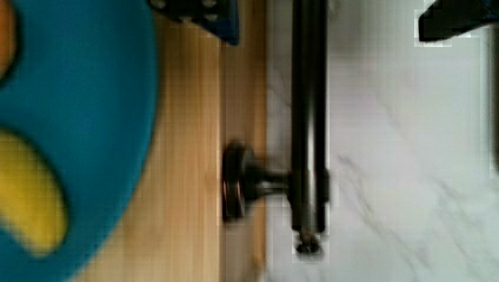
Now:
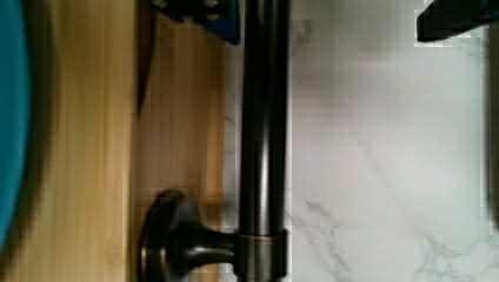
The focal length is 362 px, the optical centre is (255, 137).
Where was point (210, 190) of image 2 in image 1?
[258, 144]
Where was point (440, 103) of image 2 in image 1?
[452, 70]
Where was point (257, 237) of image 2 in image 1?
[306, 172]
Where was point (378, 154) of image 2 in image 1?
[399, 114]
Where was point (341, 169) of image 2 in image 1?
[367, 128]
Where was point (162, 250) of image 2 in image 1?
[238, 183]
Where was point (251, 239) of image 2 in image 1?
[302, 174]
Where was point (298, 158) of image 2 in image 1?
[330, 119]
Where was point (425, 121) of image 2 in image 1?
[439, 85]
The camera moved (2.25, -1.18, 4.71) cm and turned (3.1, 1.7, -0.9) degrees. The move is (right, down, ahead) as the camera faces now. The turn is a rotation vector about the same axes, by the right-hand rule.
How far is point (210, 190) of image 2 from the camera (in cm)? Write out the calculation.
Match in image 1: (258, 144)
Lens distortion: small
Without the rotation = (258, 144) rotated by (-3.1, -1.7, 0.9) degrees = (247, 164)
Parallax in x = 247 - 210 = 37 px
Pixels from centre = 247 - 255 = -8 px
Depth = (focal length * move right - pixels from centre * move ahead) / parallax = (362 * 2.25 - (-8) * 4.71) / 37 = (814.5 - (-37.68)) / 37 = 852.18 / 37 = 23.0 cm
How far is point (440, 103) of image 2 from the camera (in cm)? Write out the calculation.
Match in image 1: (452, 70)
Lens distortion: small
Without the rotation = (452, 70) rotated by (-3.1, -1.7, 0.9) degrees = (438, 94)
Parallax in y = 94 - 103 = -9 px, too small to triangulate
Estimated depth ~ 23.0 cm
